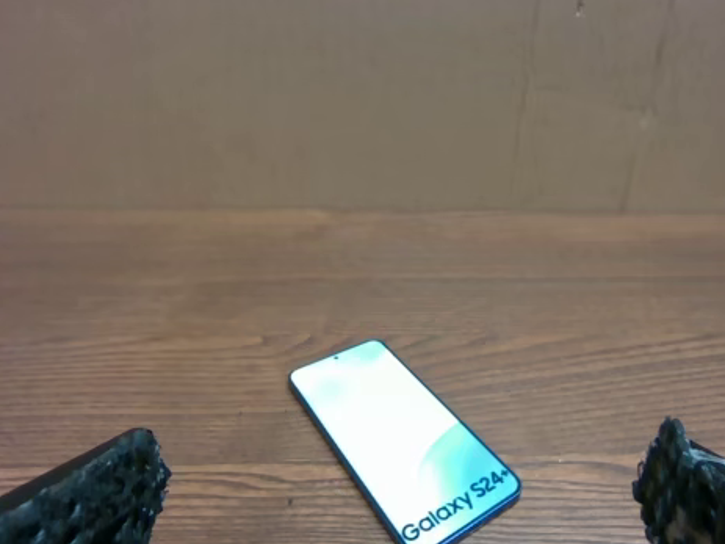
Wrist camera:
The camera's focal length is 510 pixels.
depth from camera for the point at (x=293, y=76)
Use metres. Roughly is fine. 0.55 metres.
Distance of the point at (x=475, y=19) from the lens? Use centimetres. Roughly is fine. 52 centimetres.
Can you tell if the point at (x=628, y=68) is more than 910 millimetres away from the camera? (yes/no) No.
